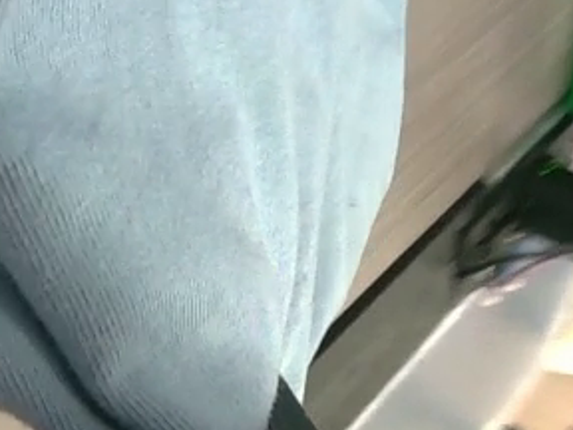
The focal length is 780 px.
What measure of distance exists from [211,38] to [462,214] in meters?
0.405

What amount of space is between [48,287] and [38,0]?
3.5cm

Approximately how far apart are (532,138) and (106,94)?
50.8 cm

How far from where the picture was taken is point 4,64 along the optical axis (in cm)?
9.1

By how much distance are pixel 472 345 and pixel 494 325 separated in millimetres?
42

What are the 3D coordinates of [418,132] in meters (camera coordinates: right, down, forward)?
(0.068, -0.042, 0.417)

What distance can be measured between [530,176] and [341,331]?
215 mm

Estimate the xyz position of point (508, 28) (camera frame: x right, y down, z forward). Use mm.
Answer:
(123, -103, 453)

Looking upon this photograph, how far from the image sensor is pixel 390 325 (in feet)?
1.657

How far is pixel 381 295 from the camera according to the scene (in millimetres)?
470

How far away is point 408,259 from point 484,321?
0.212 m

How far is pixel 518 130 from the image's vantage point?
0.540 m

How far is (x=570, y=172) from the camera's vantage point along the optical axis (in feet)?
1.896

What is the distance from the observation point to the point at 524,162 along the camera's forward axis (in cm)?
56.4

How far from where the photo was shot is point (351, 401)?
50.5 centimetres

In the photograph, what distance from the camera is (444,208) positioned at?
497 mm

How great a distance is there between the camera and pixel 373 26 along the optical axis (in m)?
0.259

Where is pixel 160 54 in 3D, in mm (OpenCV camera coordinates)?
(-19, -24, 120)
